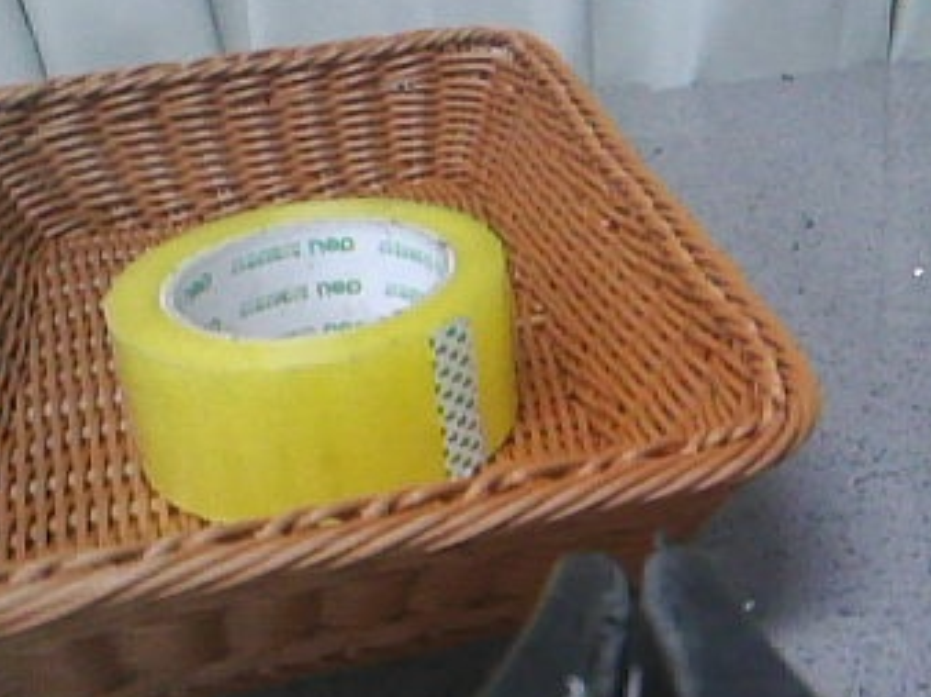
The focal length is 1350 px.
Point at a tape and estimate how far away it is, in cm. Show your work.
Pixel: (312, 354)
Edges: (123, 391), (511, 312)
Size in the image = sqrt((511 - 123)**2 + (391 - 312)**2) = 396 px
True size ~ 10.4 cm
Distance = focal length * true size / size in the image = 1350 * 10.4 / 396 = 35.5 cm
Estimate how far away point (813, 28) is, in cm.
71.3
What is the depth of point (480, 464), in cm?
37.7
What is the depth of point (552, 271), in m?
0.463
